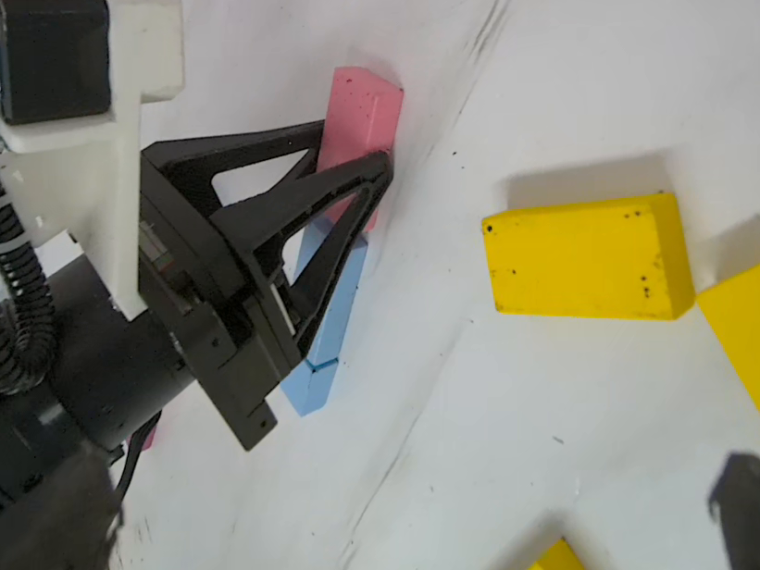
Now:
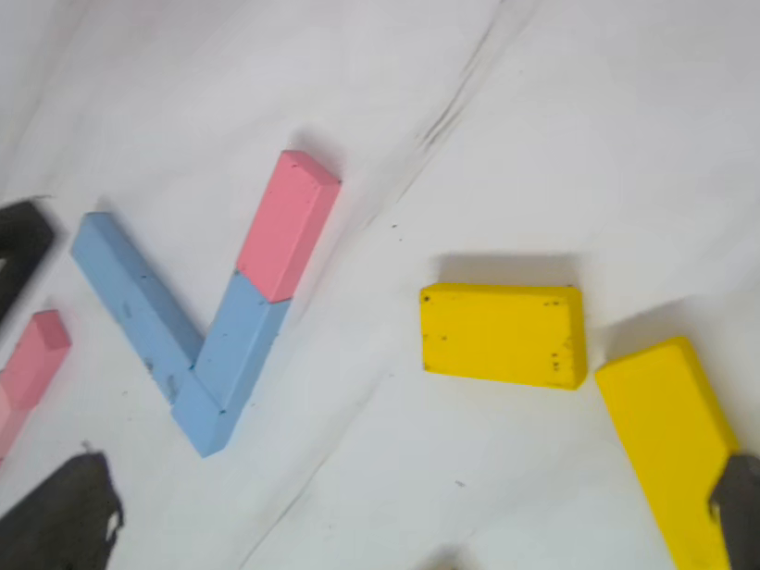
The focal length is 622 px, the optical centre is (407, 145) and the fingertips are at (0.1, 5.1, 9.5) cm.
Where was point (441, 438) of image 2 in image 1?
[531, 387]
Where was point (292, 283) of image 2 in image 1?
[362, 229]
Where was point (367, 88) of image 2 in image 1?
out of view
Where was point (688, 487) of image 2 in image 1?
out of view
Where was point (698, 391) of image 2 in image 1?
out of view
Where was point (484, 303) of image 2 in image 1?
[554, 226]
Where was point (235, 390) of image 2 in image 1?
[324, 345]
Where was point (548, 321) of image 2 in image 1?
[631, 237]
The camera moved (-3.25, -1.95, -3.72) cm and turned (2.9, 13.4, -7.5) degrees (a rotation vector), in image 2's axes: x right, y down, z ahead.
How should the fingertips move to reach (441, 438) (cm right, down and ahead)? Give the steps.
Match in image 1: (531, 387)
Lens distortion: small
Corrected for the turn = (531, 387) rotated by (-2.9, -13.4, 7.5) degrees = (351, 425)
Parallax in x = 351 − 441 = -90 px
Pixels from centre = 351 − 407 = -56 px
Depth = (focal length × move right − pixels from centre × move ahead) / parallax = (622 × (-3.25) − (-56) × (-3.72)) / (-90) = (-2021.5 − 208.32) / (-90) = -2229.82 / (-90) = 24.8 cm
Right of the camera ≈ 1.3 cm
Down from the camera ≈ 10.9 cm
Offset = (right, down, depth) − fingertips = (1.3, 10.9, 24.8) − (0.1, 5.1, 9.5) = (1.2, 5.8, 15.3) cm
Would the fingertips close on that exact spot? no
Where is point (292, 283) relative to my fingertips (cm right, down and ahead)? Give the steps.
Match in image 1: (362, 229)
Lens distortion: small
Corrected for the turn = (362, 229) rotated by (-2.9, -13.4, 7.5) degrees = (196, 249)
Parallax in x = 196 − 292 = -96 px
Pixels from centre = 196 − 407 = -211 px
Depth = (focal length × move right − pixels from centre × move ahead) / parallax = (622 × (-3.25) − (-211) × (-3.72)) / (-96) = (-2021.5 − 784.92) / (-96) = -2806.42 / (-96) = 29.2 cm
Right of the camera ≈ -5.4 cm
Down from the camera ≈ 6.1 cm
Offset = (right, down, depth) − fingertips = (-5.4, 6.1, 29.2) − (0.1, 5.1, 9.5) = (-5.5, 1.0, 19.7) cm
Would the fingertips close on that exact spot? no
